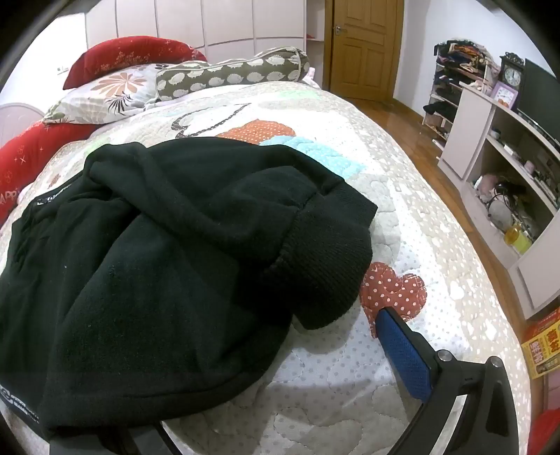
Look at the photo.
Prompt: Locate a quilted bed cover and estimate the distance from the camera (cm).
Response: (438,245), 12.7 cm

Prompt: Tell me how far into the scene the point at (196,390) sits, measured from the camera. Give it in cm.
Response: 6.1 cm from the camera.

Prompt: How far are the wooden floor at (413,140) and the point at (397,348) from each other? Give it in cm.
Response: Around 203.6 cm.

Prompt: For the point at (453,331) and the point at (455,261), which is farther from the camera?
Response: That's the point at (455,261).

